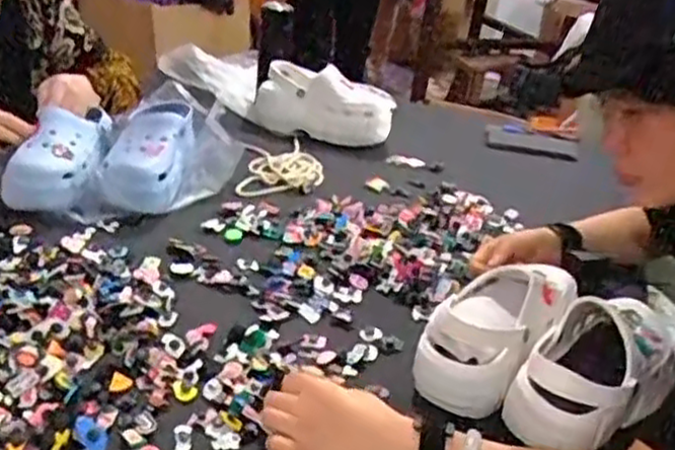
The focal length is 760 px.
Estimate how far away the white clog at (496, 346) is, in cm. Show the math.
Edges: (541, 264), (440, 408)
Real size ≈ 19.1 cm
Size in pixels = sqrt((541 - 440)^2 + (408 - 264)^2) = 176 px
Depth = focal length * real size / size in pixels = 760 * 19.1 / 176 = 82.5 cm
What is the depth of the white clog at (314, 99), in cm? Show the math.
Edges: (257, 90), (392, 120)
Real size ≈ 25.0 cm
Size in pixels = sqrt((392 - 257)^2 + (120 - 90)^2) = 138 px
Depth = focal length * real size / size in pixels = 760 * 25.0 / 138 = 137.7 cm
